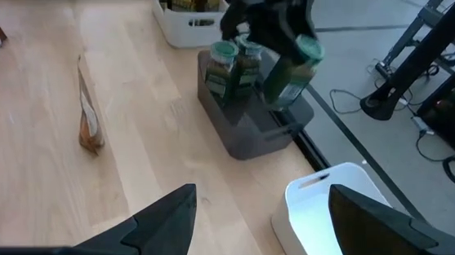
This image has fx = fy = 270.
is the claw on the right of the white bin seen at (302, 221)?
no
gripper needs to line up with the brown packet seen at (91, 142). which way should it move sideways, left or right?
left
To bring the green-lidded jar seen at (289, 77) over to the white bin seen at (302, 221), does the robot need to move it down or up in the image?
down
Toward which side of the frame must the green-lidded jar be moved to get to the brown packet? Say left or right.
left
The brown packet won't move. To reach it, does the white bin seen at (302, 221) go up or down in the image?
up
